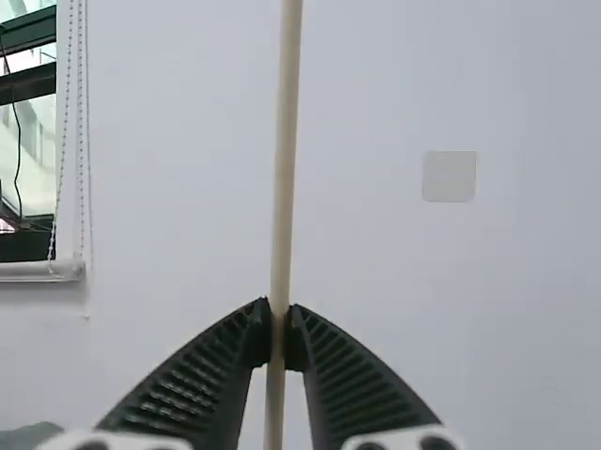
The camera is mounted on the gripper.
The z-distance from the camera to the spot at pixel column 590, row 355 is 43.6 centimeters.
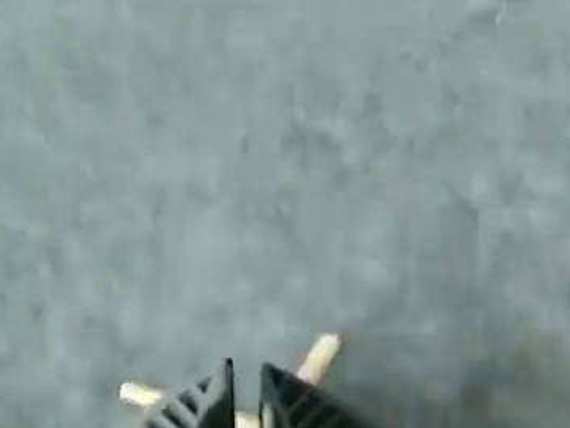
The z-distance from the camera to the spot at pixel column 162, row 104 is 21.3 centimeters.
